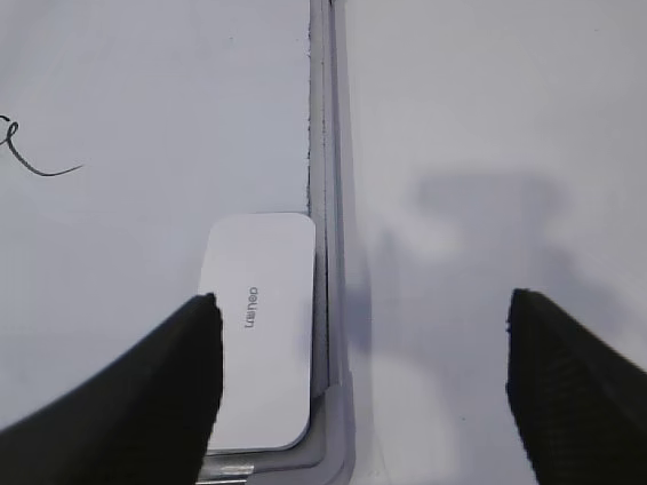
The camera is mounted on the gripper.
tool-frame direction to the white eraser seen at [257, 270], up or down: Down.
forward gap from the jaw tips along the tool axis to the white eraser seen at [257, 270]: 0.162 m.
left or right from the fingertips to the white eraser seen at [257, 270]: Left.
